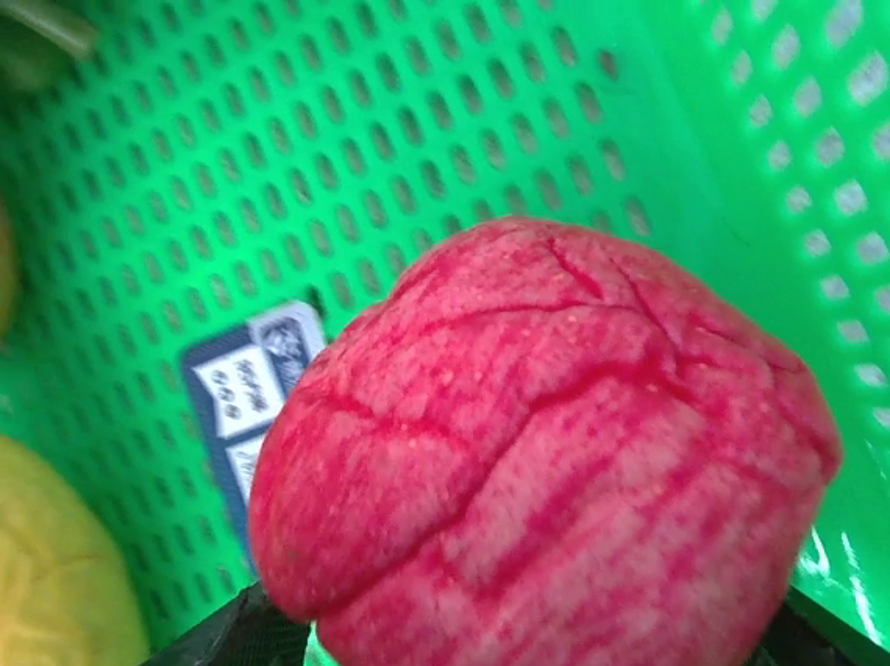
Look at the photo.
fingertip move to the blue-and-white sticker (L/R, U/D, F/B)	left by 58 mm, up by 14 mm and forward by 47 mm
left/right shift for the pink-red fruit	right by 1 mm
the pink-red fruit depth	64 mm
